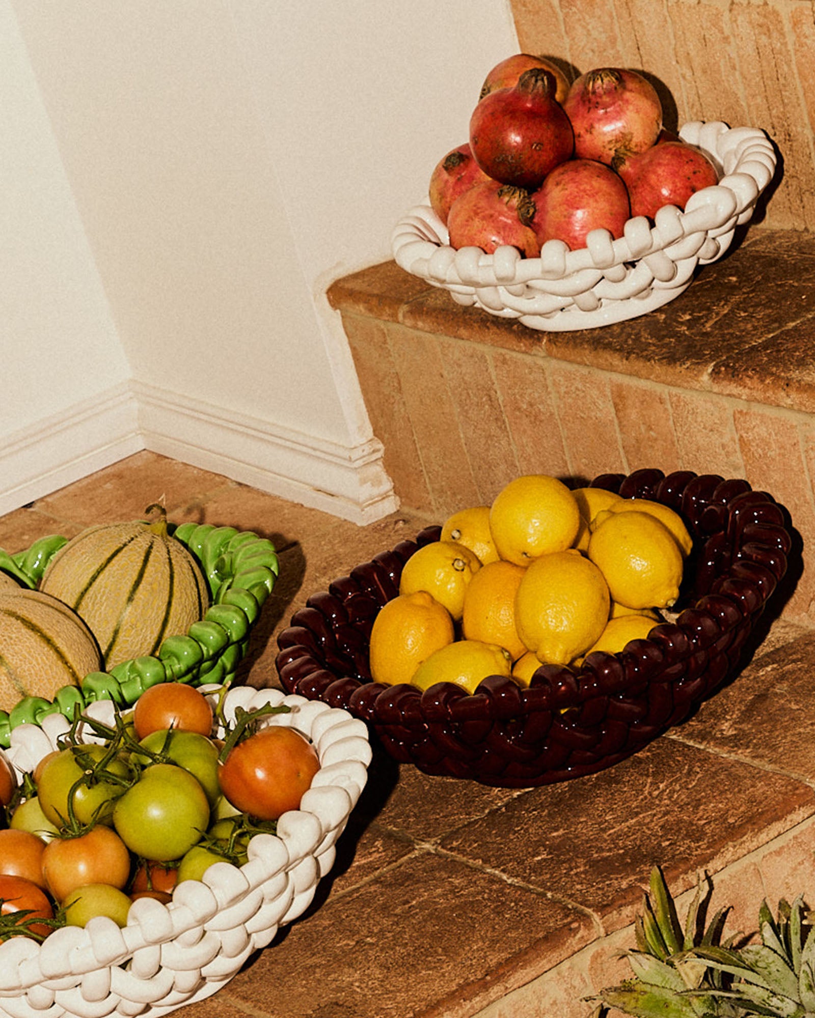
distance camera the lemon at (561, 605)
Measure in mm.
1507 mm.
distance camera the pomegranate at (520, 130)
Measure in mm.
1760 mm.
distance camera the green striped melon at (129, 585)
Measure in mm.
1622 mm.
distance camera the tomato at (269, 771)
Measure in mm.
1385 mm.
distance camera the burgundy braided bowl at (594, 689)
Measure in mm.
1462 mm.
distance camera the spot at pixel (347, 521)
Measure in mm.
2153 mm.
